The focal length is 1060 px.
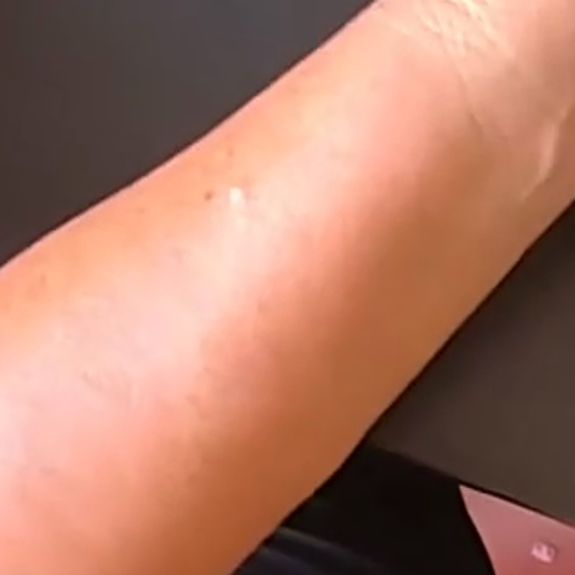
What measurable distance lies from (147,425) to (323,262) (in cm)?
4.6

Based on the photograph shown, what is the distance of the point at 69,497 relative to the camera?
211 millimetres

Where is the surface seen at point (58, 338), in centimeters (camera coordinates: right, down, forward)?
(-4.4, 0.9, 21.0)

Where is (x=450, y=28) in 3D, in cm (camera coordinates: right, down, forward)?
(2.8, -4.5, 18.0)

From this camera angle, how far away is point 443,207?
0.194 m

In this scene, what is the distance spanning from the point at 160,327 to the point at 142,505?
0.034 m

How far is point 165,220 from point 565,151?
0.252ft

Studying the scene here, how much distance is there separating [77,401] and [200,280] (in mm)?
34

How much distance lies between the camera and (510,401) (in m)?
0.263

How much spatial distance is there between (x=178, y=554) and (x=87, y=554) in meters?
0.018

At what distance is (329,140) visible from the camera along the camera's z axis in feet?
0.622

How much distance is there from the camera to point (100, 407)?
8.18 inches

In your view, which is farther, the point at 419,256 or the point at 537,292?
the point at 537,292

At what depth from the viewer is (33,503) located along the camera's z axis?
0.695 ft

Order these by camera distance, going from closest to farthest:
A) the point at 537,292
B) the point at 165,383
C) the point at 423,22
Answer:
the point at 423,22 → the point at 165,383 → the point at 537,292

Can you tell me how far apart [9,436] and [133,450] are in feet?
0.081

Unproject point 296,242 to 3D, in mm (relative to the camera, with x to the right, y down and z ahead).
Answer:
(2, -8, 193)

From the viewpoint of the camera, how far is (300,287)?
19.5 cm

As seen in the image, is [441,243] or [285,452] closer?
[441,243]

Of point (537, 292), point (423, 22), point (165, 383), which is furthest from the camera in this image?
point (537, 292)

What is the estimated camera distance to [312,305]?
19.6 cm

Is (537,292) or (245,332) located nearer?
(245,332)

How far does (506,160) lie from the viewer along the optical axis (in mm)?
191
